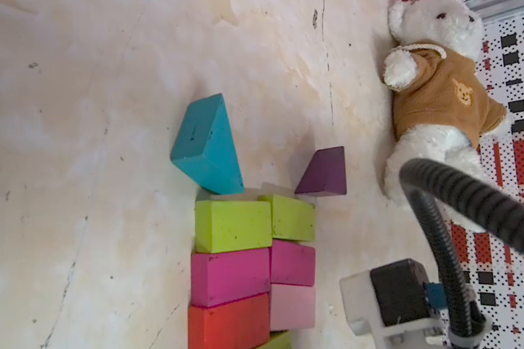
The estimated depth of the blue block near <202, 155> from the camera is 21.6cm.
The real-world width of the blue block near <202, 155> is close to 3.8cm.
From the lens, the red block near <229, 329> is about 23.7cm away.
